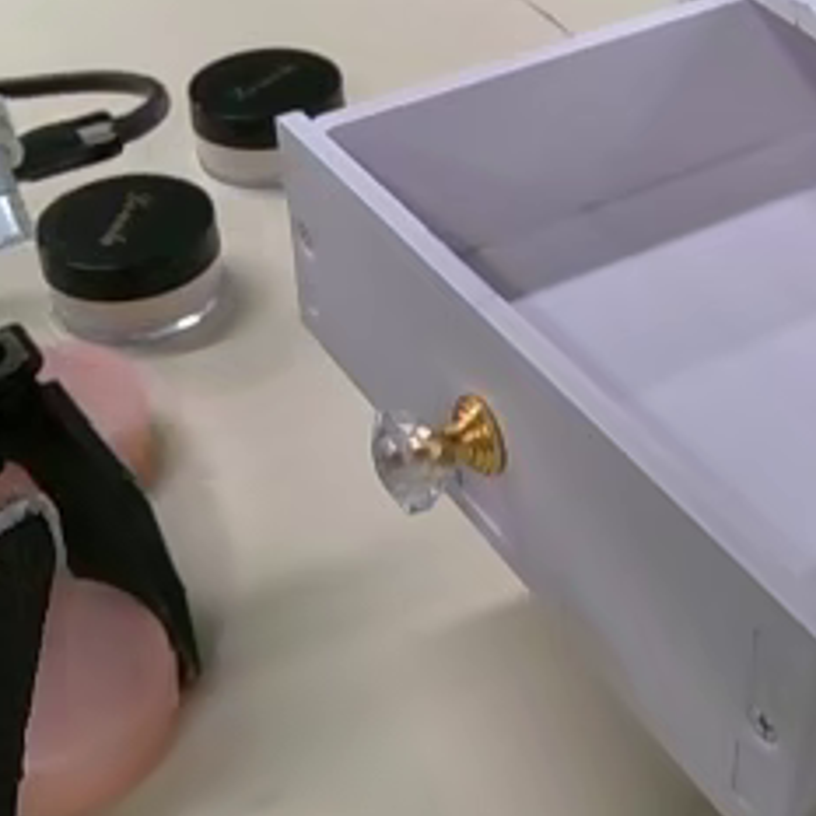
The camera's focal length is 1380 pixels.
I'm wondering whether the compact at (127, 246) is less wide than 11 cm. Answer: Yep.
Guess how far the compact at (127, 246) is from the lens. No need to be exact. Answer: 39 cm.
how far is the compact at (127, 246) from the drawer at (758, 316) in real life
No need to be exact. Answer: 19 cm.
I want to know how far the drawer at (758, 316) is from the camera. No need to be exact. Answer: 26 cm.
